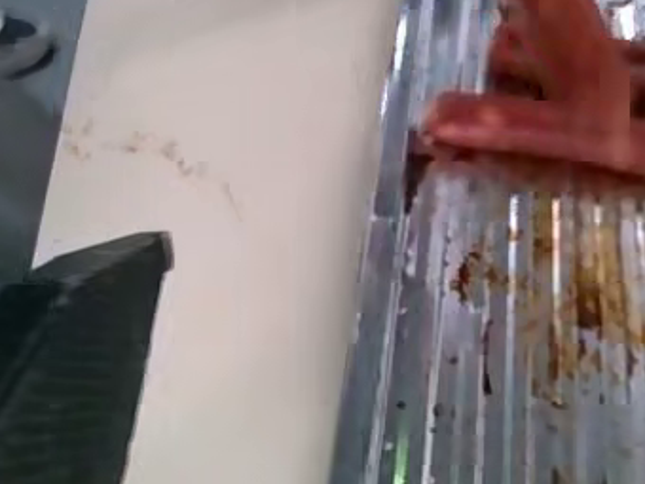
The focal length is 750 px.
<question>How far away from the viewer does point (x=257, y=25) sit? Use cm. Digits only.</question>
<answer>24.9</answer>
<question>How far away from the viewer does point (x=454, y=424) sit? Use cm. Digits only.</question>
<answer>19.4</answer>
<question>How far away from the viewer does point (x=338, y=95) sit? Use cm. Digits only.</question>
<answer>24.2</answer>
<question>How far away from the viewer does point (x=403, y=433) sit? Use cm. Digits only.</question>
<answer>19.2</answer>
<question>How far away from the viewer does point (x=281, y=6) sit? Use cm. Digits only.</question>
<answer>25.3</answer>
